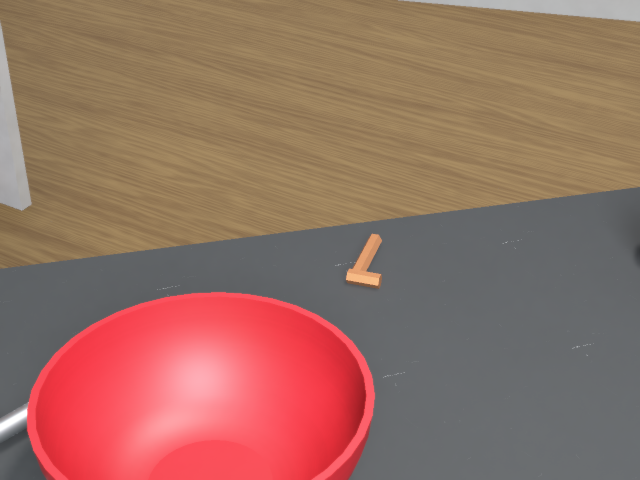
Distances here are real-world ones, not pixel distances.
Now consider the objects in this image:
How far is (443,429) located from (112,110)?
3069 millimetres

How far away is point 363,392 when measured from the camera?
0.43 metres

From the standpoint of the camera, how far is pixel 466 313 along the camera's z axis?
1.786ft

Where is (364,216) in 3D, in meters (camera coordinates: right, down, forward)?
(0.113, -0.060, 2.921)

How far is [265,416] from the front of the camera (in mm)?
472

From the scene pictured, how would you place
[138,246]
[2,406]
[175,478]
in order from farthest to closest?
[138,246], [2,406], [175,478]

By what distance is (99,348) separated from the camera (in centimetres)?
45.9

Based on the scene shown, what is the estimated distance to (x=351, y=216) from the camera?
2.92m

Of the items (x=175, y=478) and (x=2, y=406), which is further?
(x=2, y=406)

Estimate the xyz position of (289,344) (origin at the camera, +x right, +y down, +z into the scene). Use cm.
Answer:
(-1.3, 4.3, 47.0)

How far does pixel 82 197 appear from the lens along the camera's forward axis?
3012 millimetres

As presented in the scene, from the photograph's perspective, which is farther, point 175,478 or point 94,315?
point 94,315

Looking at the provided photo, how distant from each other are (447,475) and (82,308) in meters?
0.20

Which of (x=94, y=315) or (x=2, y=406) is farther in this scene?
(x=94, y=315)

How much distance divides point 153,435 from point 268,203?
8.264 feet

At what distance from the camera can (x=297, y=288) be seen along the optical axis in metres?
0.56

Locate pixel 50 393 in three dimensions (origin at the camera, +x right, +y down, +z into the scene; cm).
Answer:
(-10.2, 5.8, 43.3)

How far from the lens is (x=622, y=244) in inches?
23.34

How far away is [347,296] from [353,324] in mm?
22

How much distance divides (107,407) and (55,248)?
2.42 metres

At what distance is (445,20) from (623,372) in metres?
3.60

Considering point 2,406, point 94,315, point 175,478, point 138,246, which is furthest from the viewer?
point 138,246

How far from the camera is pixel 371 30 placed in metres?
3.93
